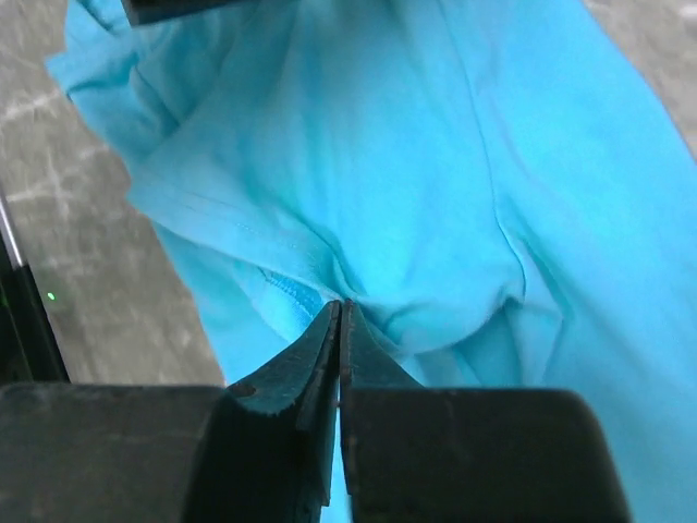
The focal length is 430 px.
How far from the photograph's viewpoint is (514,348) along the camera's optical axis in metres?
0.167

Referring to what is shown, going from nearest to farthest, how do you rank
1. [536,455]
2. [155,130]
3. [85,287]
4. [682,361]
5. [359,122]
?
[536,455] → [682,361] → [359,122] → [155,130] → [85,287]

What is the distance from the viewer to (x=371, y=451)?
1.21 inches

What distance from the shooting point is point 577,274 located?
6.17 inches

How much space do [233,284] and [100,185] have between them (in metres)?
0.120

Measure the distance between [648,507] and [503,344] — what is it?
0.244 feet

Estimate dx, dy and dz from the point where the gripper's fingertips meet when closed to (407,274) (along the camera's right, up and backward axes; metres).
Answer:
(0.026, 0.012, -0.025)

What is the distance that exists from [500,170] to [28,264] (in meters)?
0.306

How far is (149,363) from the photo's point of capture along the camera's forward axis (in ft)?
0.812

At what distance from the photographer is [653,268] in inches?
5.90

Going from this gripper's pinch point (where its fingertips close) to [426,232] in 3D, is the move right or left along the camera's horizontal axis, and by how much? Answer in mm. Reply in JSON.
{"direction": "right", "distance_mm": 34}

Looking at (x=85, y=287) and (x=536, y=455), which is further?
(x=85, y=287)

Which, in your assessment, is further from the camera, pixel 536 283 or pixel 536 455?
pixel 536 283

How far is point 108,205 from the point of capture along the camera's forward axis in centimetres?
25.8

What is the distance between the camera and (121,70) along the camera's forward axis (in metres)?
0.240

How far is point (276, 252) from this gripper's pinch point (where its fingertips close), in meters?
0.056

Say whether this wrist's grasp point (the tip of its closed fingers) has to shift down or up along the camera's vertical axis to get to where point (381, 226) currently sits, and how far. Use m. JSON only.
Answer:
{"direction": "up", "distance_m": 0.032}

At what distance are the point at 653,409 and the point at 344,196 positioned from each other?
143 millimetres

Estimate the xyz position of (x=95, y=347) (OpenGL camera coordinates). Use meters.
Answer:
(-0.163, -0.055, -0.265)

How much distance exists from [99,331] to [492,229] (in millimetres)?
240

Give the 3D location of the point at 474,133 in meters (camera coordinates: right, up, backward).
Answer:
(0.047, 0.050, -0.171)

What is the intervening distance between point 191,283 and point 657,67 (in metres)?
0.223

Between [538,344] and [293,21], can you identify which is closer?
[538,344]

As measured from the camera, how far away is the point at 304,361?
9.2 centimetres

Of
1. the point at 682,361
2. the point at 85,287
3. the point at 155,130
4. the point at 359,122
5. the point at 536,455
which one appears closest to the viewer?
the point at 536,455

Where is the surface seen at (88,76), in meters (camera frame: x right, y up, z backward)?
(-0.155, 0.105, -0.244)

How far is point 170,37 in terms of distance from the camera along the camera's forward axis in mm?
227
